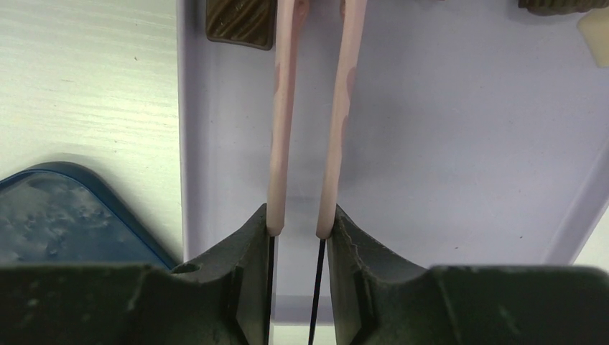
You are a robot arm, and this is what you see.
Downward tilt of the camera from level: 64 degrees
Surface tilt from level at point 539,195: 1 degree
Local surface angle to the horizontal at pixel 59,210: 2 degrees
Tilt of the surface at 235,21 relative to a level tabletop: 6 degrees
